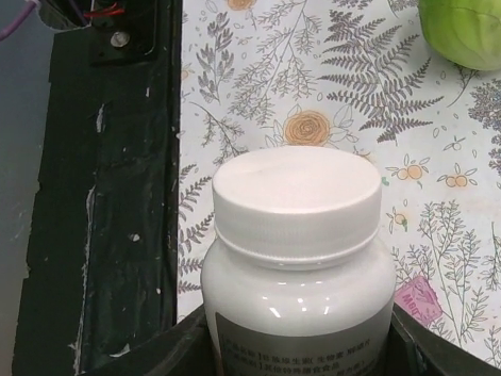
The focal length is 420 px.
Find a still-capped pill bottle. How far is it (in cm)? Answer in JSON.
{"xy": [297, 312], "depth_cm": 8.9}
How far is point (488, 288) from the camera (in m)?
0.30
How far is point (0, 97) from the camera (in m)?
0.41
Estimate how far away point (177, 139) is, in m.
0.37
